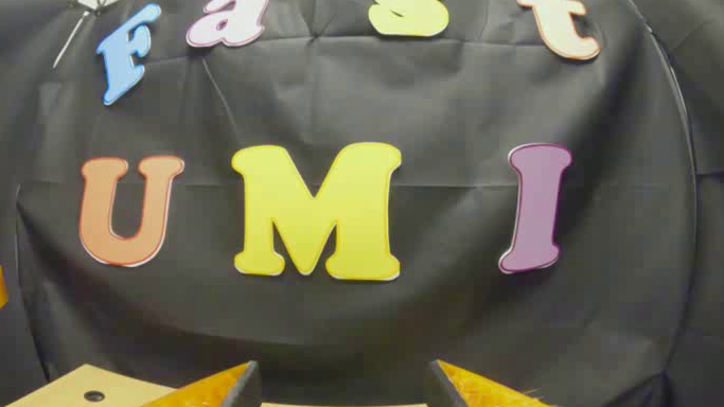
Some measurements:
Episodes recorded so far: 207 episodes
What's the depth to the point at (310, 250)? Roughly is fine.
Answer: 27 inches
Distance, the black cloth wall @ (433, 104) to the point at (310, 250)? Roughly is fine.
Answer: 18 inches
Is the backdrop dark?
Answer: Yes, the backdrop is dark.
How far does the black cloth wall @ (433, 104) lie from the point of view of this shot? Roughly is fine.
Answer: 28 inches
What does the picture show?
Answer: Colorful letters are fixed to a dark cloth backdrop, with the tips of a gripper visible at the bottom edge.
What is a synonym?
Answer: A synonym is a word that means the same or nearly the same as another word.
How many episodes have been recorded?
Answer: 207 episodes.
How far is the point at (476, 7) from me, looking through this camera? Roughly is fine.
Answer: 30 inches
